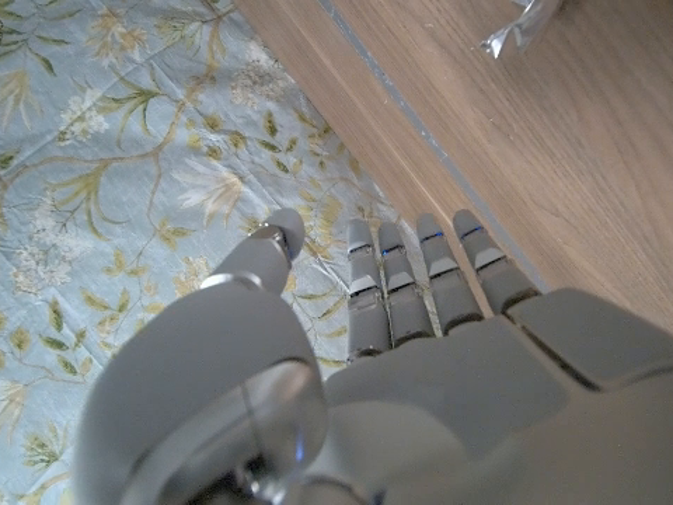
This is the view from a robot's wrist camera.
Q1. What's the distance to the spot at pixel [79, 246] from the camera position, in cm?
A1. 53.1 cm

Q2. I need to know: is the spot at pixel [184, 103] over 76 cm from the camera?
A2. nope

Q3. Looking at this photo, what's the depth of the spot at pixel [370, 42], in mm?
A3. 320 mm

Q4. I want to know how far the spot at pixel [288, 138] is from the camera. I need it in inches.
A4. 22.7 in

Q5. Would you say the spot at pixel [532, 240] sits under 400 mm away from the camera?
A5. yep

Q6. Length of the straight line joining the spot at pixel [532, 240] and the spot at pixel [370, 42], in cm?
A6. 24.7 cm

